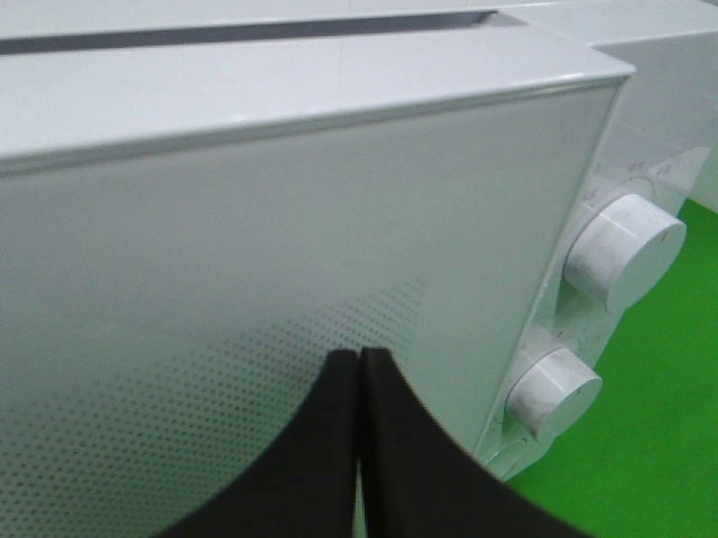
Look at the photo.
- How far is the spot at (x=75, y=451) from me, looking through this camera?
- Close to 105 mm.
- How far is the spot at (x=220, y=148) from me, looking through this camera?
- Close to 90 mm.
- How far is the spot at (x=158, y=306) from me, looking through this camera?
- Close to 99 mm.
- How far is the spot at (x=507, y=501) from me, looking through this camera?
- Close to 65 mm.
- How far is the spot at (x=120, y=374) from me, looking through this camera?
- Close to 102 mm.
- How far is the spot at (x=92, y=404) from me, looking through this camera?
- Close to 102 mm.
